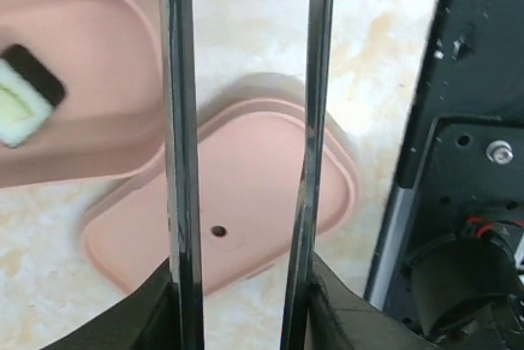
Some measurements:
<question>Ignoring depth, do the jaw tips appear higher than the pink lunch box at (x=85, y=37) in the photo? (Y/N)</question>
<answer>N</answer>
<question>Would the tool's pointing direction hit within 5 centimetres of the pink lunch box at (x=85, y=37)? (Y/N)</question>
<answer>N</answer>
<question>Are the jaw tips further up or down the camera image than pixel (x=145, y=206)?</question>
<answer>down</answer>
